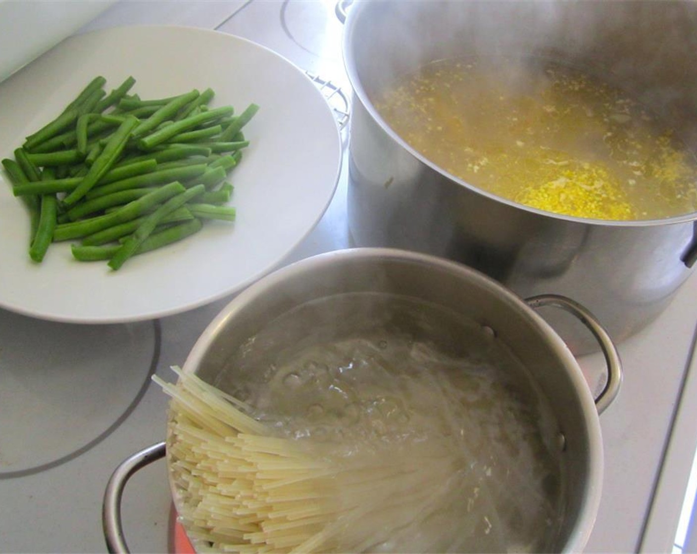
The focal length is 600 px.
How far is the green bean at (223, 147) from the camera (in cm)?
68.8
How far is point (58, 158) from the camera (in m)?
0.649
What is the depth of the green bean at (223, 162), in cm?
66.8
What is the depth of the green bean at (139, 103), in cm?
72.3
